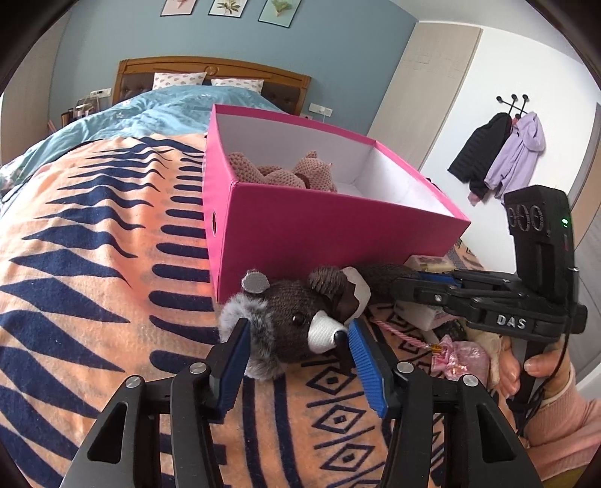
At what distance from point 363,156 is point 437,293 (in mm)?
303

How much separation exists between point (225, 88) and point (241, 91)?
120 mm

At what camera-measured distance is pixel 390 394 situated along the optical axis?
6.5 centimetres

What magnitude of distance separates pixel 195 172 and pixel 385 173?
0.298 m

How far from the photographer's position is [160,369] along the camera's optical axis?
0.376ft

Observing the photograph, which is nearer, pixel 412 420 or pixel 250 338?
pixel 412 420

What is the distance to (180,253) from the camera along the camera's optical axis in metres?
0.185

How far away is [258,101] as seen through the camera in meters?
1.327

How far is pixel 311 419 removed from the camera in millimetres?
128

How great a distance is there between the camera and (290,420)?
0.406ft

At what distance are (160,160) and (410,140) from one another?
2.050m

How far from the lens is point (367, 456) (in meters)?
0.113

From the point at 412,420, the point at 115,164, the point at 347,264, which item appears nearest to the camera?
the point at 412,420

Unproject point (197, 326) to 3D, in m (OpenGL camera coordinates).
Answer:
(-0.073, -0.044, -0.147)

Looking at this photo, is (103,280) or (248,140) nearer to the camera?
(103,280)

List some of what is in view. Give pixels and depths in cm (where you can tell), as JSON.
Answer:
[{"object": "blue quilt", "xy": [158, 109], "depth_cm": 81.3}, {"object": "dark brown plush animal", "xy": [297, 319], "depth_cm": 11.9}, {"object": "headboard", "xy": [210, 71]}, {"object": "pink box", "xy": [323, 229], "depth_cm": 14.5}]

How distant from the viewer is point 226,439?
0.101 meters

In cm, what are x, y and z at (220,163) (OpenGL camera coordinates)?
(-5.1, 6.3, -12.8)
